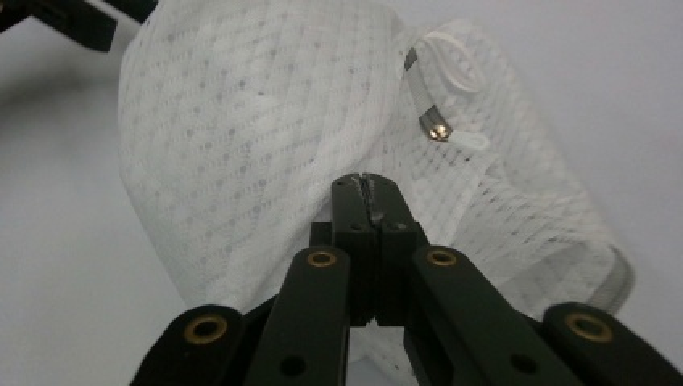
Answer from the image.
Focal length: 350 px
The distance between the lens and the point at (x=134, y=365) is 16.9cm.
From the viewpoint of this photo, the point at (x=530, y=211) is 15.2cm away.
The depth of the point at (x=532, y=153) minus the depth of the point at (x=292, y=140) comes out to 5.8cm.
The distance from the camera to the point at (x=632, y=364) comes out to 4.9cm.
Between the point at (x=532, y=153) and the point at (x=92, y=174), the distance is 28.0cm.
In this image, the depth of the point at (x=290, y=87) is roughly 11.8cm.
The distance between the lens and the point at (x=92, y=174) is 24.6cm.
